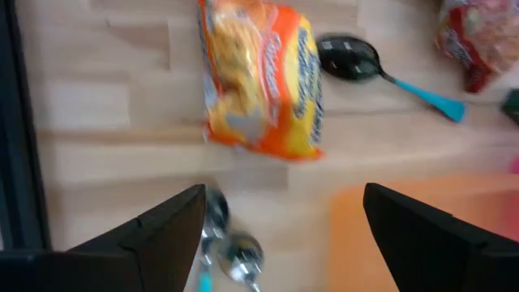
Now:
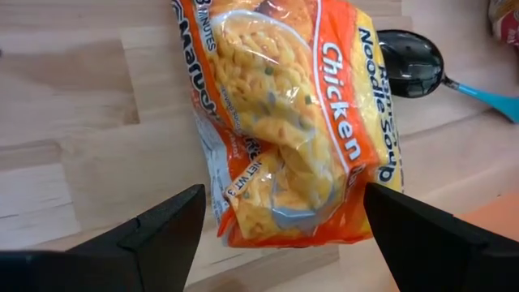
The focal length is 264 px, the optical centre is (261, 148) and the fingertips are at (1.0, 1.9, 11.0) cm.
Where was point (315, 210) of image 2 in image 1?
[247, 120]
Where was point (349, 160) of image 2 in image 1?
[270, 96]
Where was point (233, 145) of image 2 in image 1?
[220, 89]
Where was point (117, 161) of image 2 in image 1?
[156, 91]
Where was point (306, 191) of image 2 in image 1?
[245, 109]
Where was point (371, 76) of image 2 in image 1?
[300, 56]
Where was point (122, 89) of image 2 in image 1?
[163, 50]
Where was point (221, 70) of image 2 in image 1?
[215, 44]
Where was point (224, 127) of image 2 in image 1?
[216, 77]
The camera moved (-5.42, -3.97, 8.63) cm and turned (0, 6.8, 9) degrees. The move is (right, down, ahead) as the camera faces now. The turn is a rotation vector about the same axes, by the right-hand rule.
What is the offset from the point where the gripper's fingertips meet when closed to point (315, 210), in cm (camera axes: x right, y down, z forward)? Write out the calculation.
Same point in image 1: (247, 120)
Lens distortion: small
Without the rotation = (247, 120) rotated by (0, -6.8, -9) degrees = (211, 125)
Parallax in x = 211 - 315 = -104 px
Pixels from centre = 211 - 261 = -50 px
Depth = (focal length * move right - pixels from centre * move ahead) / parallax = (264 * (-5.42) - (-50) * 8.63) / (-104) = (-1430.88 - (-431.5)) / (-104) = -999.38 / (-104) = 9.6 cm
Right of the camera = (x - centre x) * depth / focal length = (315 - 261) * 9.6 / 264 = 2.0 cm
Down from the camera = (y - centre y) * depth / focal length = (210 - 148) * 9.6 / 264 = 2.3 cm
Offset = (right, down, depth) - fingertips = (2.0, 2.3, 9.6) - (1.0, 1.9, 11.0) = (1.0, 0.4, -1.4) cm
Is that point where the fingertips would close? yes
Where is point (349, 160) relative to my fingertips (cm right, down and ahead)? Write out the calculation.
Same point in image 1: (270, 96)
Lens distortion: small
Without the rotation = (270, 96) rotated by (0, -6.8, -9) degrees = (230, 97)
Parallax in x = 230 - 349 = -119 px
Pixels from centre = 230 - 261 = -31 px
Depth = (focal length * move right - pixels from centre * move ahead) / parallax = (264 * (-5.42) - (-31) * 8.63) / (-119) = (-1430.88 - (-267.53)) / (-119) = -1163.35 / (-119) = 9.8 cm
Right of the camera = (x - centre x) * depth / focal length = (349 - 261) * 9.8 / 264 = 3.3 cm
Down from the camera = (y - centre y) * depth / focal length = (160 - 148) * 9.8 / 264 = 0.4 cm
Offset = (right, down, depth) - fingertips = (3.3, 0.4, 9.8) - (1.0, 1.9, 11.0) = (2.3, -1.5, -1.2) cm
Is that point where the fingertips would close? maybe
